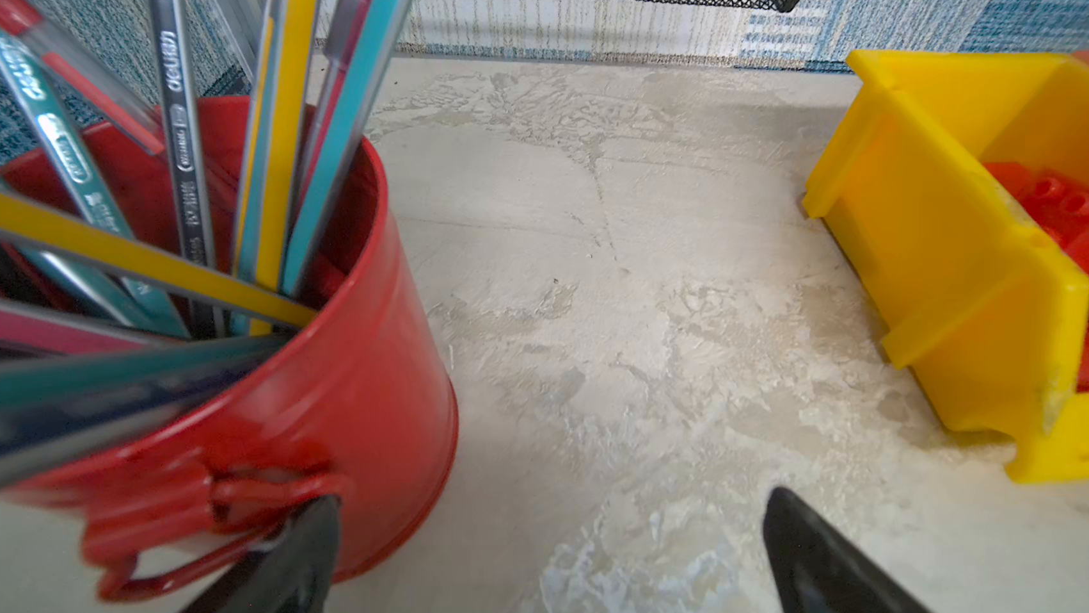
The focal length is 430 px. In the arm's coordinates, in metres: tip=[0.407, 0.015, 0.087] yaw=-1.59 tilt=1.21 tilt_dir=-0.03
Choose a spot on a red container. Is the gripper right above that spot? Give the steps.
Red container: at (248, 456)
Going straight down, the gripper lands at: (548, 566)
Offset right in the picture ≈ -0.057 m
Offset up in the picture ≈ 0.002 m
Picture right, in the arm's axes = (cos(yaw), sin(yaw)) = (cos(-1.59), sin(-1.59)) = (-0.019, -1.000)
Picture up, in the arm's axes = (-sin(yaw), cos(yaw)) = (1.000, -0.019)
Move = offset right × picture right + offset up × picture up = -0.057 × (-0.019, -1.000) + 0.002 × (1.000, -0.019) = (0.003, 0.057) m
New position = tip + move = (0.407, 0.015) + (0.003, 0.057) = (0.410, 0.072) m
Length of the move = √(0.003² + 0.057²) = 0.057 m
Lined up (within 0.02 m)? 0.057 ≥ 0.02, so no
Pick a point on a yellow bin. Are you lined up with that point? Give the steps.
Yellow bin: at (981, 296)
Going straight down, the gripper lands at: (548, 566)
Offset right in the picture ≈ 0.149 m
Offset up in the picture ≈ 0.066 m
Picture right, in the arm's axes = (cos(yaw), sin(yaw)) = (cos(-1.59), sin(-1.59)) = (-0.019, -1.000)
Picture up, in the arm's axes = (-sin(yaw), cos(yaw)) = (1.000, -0.019)
Move = offset right × picture right + offset up × picture up = 0.149 × (-0.019, -1.000) + 0.066 × (1.000, -0.019) = (0.063, -0.150) m
New position = tip + move = (0.407, 0.015) + (0.063, -0.150) = (0.470, -0.135) m
Length of the move = √(0.063² + (-0.150)²) = 0.163 m
Lined up (within 0.02 m)? 0.163 ≥ 0.02, so no
